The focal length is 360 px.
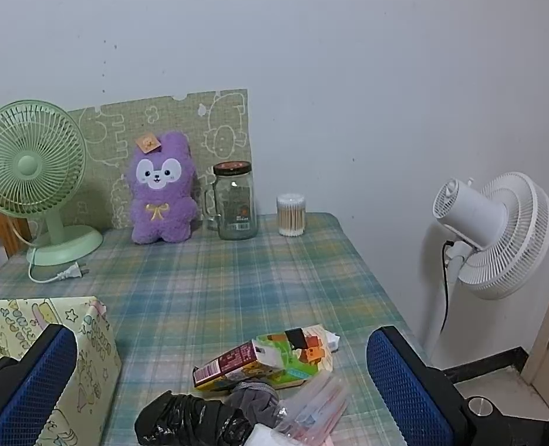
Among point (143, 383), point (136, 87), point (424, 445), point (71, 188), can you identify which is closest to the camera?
point (424, 445)

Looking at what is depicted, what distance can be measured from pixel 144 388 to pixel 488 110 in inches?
37.29

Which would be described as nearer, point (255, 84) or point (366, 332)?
point (366, 332)

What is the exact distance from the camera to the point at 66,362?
0.090 meters

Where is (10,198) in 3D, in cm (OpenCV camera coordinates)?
(-45.5, -4.5, 50.6)

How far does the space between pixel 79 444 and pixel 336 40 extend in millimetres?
791

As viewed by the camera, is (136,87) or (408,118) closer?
(136,87)

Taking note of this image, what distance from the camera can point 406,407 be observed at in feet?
0.286

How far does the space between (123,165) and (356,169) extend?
51.5 cm

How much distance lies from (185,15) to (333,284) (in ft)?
1.925

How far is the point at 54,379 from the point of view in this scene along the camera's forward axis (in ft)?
0.269

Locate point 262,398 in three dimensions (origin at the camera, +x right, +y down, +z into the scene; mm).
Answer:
(-6, 154, 293)

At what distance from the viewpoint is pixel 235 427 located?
245 mm

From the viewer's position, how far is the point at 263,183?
786 mm

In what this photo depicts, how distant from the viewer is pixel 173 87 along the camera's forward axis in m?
0.688

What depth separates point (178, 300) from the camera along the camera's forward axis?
501 millimetres

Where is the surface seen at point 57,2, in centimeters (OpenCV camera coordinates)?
(-44.8, -49.0, 57.2)

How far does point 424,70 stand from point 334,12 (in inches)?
9.65

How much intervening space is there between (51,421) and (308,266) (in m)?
0.451

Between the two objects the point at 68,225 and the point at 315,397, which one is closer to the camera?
the point at 315,397

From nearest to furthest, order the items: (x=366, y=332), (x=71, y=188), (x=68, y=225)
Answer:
1. (x=366, y=332)
2. (x=71, y=188)
3. (x=68, y=225)

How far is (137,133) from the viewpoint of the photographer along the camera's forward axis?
2.332 ft

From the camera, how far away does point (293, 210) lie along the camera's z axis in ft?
2.240
